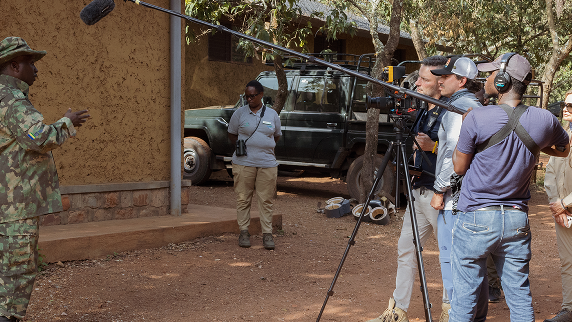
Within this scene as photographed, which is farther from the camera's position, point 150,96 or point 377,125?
point 377,125

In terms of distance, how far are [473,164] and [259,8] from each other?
29.7 ft

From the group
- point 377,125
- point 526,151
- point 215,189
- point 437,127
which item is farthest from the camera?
point 215,189

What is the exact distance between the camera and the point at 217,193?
11.1 metres

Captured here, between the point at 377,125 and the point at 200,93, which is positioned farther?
the point at 200,93

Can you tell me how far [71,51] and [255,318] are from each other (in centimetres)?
343

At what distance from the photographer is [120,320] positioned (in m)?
4.85

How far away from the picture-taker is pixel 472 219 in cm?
355

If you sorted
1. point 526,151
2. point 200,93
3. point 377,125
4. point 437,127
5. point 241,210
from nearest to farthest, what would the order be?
point 526,151 < point 437,127 < point 241,210 < point 377,125 < point 200,93

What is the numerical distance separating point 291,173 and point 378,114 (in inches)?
90.6

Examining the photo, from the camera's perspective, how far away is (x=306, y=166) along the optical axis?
10.7 meters

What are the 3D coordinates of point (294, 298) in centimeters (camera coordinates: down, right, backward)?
(121, 7, -572)

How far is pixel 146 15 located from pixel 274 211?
351 cm

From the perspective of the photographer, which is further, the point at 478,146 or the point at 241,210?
the point at 241,210

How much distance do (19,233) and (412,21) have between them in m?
11.5

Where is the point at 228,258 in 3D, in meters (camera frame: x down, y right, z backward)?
(1.02, -0.60, -6.76)

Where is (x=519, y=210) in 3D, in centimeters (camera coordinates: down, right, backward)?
(27, 127, -350)

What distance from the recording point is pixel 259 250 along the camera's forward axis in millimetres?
7177

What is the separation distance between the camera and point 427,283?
20.8 ft

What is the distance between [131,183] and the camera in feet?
23.6

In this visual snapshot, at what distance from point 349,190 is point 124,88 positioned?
4.33 meters

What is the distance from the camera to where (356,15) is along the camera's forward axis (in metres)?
17.3

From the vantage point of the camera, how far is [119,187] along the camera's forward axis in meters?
7.08
